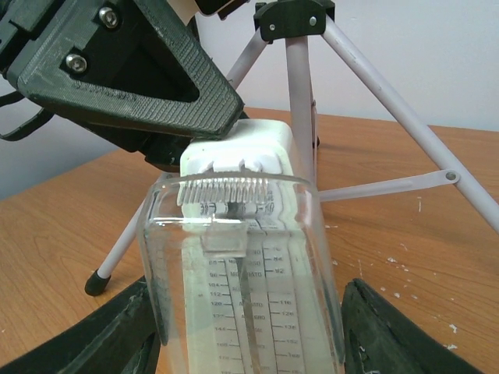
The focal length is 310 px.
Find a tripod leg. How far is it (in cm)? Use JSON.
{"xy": [297, 46], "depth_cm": 25.3}
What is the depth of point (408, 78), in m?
0.567
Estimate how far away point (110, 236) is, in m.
0.409
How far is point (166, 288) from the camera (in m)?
0.078
